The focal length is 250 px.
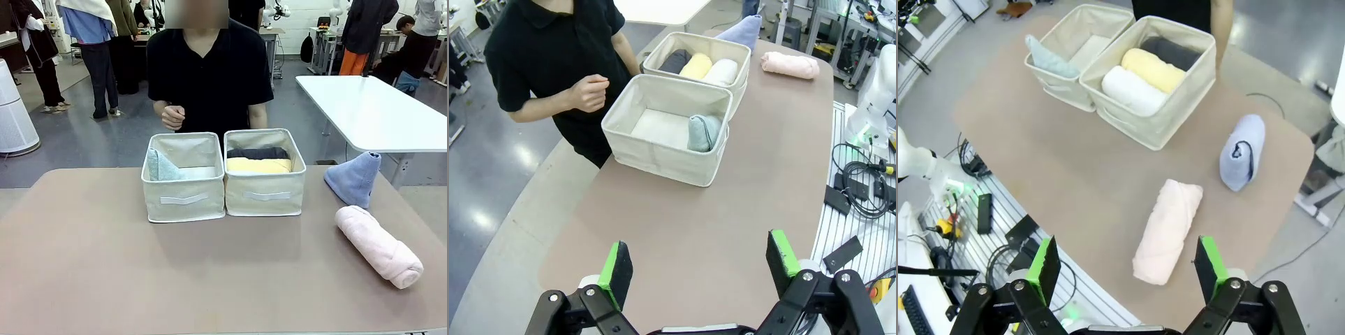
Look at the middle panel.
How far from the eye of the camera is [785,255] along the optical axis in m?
0.104

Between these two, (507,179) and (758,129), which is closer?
(758,129)

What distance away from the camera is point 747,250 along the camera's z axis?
1.786ft

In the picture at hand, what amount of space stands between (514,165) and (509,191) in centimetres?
24.3

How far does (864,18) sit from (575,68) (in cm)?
228.7

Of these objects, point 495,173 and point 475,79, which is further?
point 475,79

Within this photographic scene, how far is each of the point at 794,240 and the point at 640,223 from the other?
37.7 centimetres

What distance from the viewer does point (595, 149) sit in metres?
0.921

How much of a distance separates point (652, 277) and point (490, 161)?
209.6cm

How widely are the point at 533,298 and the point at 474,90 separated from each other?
2.875 m

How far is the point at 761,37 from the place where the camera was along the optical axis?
2.503 metres

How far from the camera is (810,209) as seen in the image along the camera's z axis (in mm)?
578

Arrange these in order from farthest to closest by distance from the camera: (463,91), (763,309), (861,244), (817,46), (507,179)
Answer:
1. (463,91)
2. (817,46)
3. (507,179)
4. (861,244)
5. (763,309)

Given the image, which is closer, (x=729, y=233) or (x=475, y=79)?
(x=729, y=233)

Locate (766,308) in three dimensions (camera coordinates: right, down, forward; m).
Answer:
(0.209, 0.303, 0.472)

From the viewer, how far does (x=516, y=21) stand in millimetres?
463

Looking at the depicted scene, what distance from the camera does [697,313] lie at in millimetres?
483

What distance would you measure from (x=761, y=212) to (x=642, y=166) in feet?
1.061

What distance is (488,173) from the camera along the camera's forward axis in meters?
1.813

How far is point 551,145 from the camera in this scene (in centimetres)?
189.1

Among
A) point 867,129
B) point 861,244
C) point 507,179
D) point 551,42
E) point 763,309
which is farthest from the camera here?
point 507,179

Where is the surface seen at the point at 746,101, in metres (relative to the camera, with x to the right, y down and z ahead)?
(0.245, -0.221, 0.774)

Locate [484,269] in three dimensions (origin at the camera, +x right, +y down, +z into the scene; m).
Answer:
(-1.340, 0.720, 1.372)
